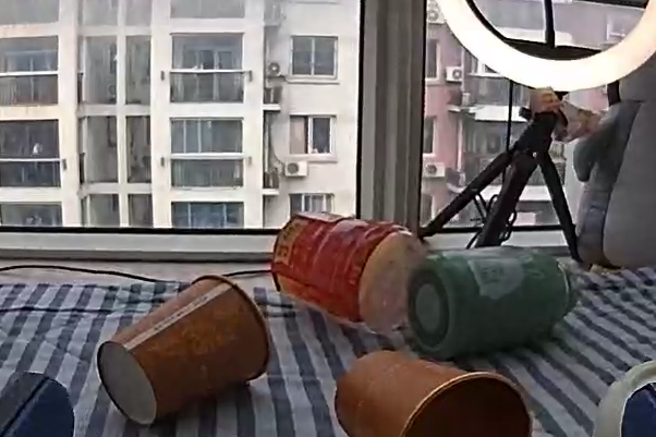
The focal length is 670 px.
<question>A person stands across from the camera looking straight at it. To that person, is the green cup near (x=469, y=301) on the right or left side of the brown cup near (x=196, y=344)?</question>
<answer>Left</answer>
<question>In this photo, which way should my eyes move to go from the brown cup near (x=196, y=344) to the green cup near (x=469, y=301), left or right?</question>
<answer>Right</answer>
